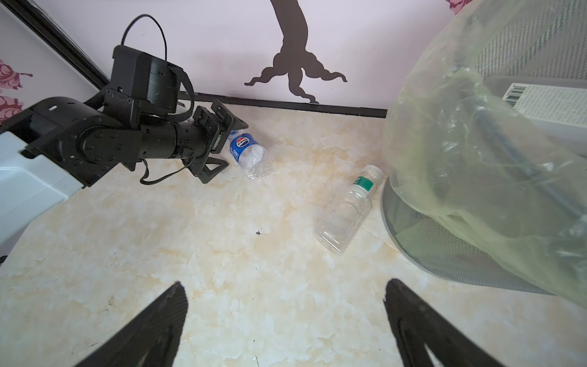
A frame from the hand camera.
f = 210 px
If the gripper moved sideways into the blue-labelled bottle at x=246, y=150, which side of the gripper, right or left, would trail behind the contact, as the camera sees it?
right
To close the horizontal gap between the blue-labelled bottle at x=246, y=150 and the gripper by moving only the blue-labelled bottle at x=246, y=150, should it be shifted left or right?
right
